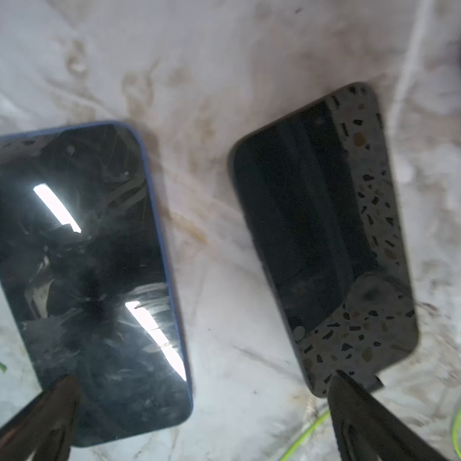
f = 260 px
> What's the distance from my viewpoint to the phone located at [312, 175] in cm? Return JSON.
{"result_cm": 11.7}
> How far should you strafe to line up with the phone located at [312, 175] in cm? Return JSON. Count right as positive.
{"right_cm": 4.9}
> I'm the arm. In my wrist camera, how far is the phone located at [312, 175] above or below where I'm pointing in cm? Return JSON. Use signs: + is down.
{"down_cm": -5.9}
